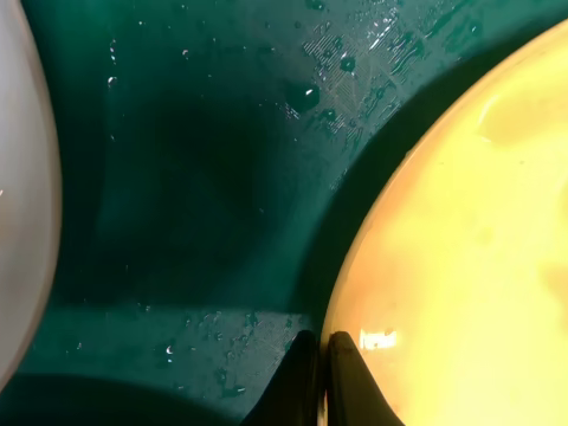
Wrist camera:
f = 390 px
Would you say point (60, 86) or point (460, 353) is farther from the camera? Point (460, 353)
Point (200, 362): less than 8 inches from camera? Yes
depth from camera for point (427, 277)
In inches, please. Approximately 4.2 inches
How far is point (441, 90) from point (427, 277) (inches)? Approximately 2.0 inches
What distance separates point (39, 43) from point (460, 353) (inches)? Approximately 5.3 inches
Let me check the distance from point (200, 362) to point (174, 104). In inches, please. Approximately 2.8 inches
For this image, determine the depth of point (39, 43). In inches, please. Approximately 3.4 inches
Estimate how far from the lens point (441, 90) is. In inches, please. Approximately 3.7 inches
